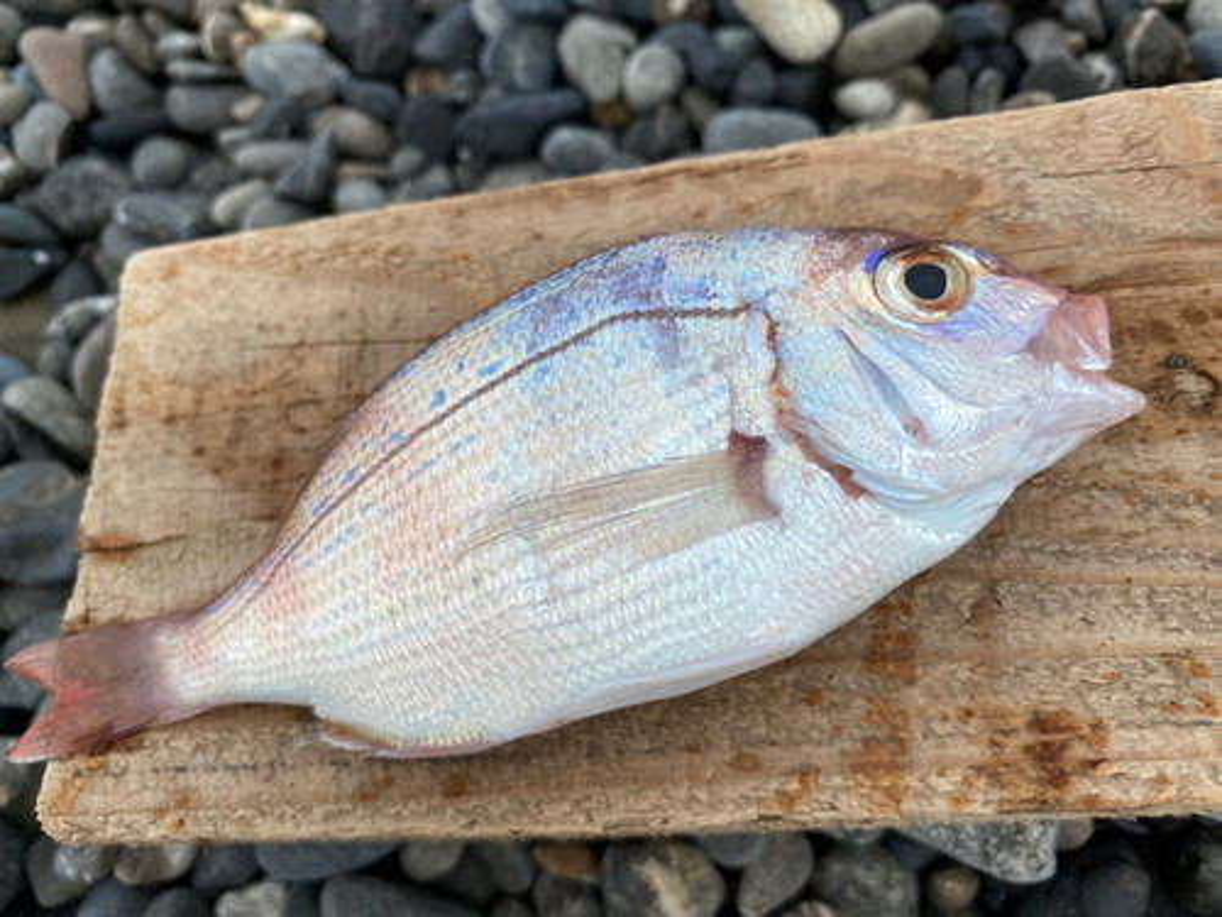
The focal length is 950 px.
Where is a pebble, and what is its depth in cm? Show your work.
Location: (316, 859)
Edge pixels: (260, 864), (394, 847)
Apparent span = √((394 - 260)² + (864 - 847)²) = 135 px
Real span ≈ 3.4 cm
Depth = focal length × real span / apparent span = 950 × 3.4 / 135 = 23.9 cm
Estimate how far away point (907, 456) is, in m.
0.149
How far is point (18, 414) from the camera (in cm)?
29.5
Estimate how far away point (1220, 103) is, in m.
0.199
